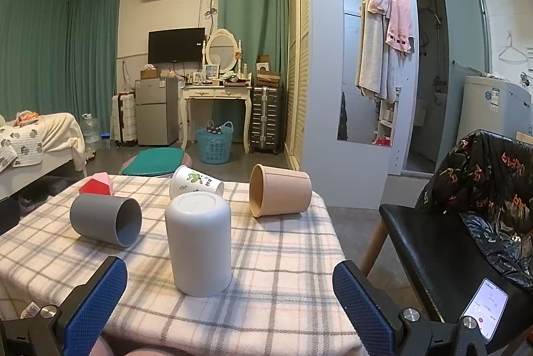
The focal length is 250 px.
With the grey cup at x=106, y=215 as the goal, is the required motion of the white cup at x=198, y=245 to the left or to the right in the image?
Left.
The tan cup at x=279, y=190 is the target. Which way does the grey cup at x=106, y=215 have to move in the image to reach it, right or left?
Right.
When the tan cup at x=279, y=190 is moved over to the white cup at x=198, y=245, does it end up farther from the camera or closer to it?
Closer.
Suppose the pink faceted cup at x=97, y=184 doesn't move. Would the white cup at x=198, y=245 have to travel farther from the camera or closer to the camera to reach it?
Farther.
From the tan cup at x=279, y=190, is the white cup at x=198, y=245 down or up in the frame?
Down.
